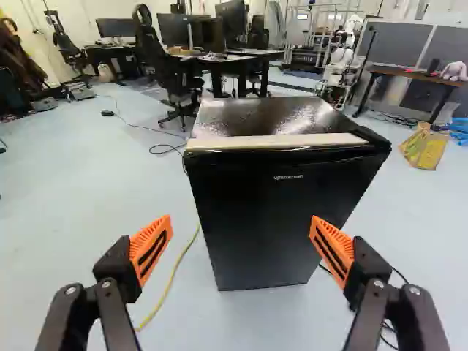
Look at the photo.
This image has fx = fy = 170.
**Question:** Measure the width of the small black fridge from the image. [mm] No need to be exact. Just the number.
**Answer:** 456

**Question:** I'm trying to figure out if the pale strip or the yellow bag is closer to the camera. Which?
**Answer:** pale strip

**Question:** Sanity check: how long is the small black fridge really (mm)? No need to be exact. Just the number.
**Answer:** 867

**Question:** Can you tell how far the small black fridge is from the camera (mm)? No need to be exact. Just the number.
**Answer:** 546

